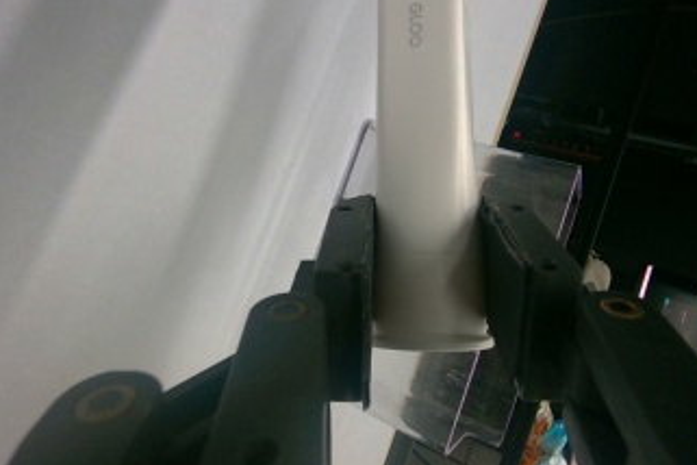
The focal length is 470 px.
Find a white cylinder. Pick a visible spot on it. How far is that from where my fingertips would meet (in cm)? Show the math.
Where the fingertips would meet: pixel (423, 235), depth ≈ 11.2 cm
White cylinder: pixel (428, 305), depth ≈ 8.2 cm
Ahead = object depth - fingertip depth = 8.2 - 11.2 = -3.0 cm
Right of the fingertips ≈ -0.1 cm
Down from the fingertips ≈ 1.0 cm
Total distance = √(ahead² + right² + down²) = √((-3.0)² + (-0.1)² + 1.0²) = 3.2 cm
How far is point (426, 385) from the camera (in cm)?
19.5
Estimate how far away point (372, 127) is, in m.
0.230
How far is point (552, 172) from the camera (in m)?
0.196
